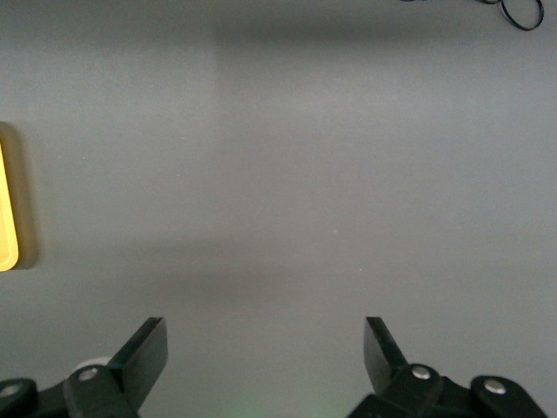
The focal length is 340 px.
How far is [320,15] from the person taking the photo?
1.737 ft

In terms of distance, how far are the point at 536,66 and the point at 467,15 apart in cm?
14.1

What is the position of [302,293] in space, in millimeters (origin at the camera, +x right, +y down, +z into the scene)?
(40, 152, 620)

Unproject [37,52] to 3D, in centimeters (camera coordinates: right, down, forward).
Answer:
(-39.7, -25.8, 54.6)

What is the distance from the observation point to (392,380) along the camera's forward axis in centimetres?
11.0

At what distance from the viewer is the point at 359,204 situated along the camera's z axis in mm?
586

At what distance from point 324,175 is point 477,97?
11.06 inches

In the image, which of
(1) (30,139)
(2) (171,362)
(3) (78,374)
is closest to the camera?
(3) (78,374)

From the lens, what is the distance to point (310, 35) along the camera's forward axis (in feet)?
1.756

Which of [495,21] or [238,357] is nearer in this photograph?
[495,21]

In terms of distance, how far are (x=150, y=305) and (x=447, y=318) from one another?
1.825 ft

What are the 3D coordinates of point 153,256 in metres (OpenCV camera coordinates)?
(-0.231, 0.084, 0.610)

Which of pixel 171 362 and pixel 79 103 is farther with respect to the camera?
pixel 171 362

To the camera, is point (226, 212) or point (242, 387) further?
point (242, 387)

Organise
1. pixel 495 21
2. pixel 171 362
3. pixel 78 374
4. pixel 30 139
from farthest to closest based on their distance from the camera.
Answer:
pixel 171 362 → pixel 30 139 → pixel 495 21 → pixel 78 374

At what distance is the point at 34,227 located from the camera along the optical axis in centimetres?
60.3

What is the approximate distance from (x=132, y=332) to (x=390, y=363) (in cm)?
64.2

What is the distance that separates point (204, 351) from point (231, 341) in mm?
55

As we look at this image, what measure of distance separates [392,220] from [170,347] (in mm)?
480

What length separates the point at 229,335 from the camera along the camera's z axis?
0.639 metres

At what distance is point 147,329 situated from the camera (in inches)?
5.42

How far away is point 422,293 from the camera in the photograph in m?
0.617

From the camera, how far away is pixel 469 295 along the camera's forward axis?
0.616m
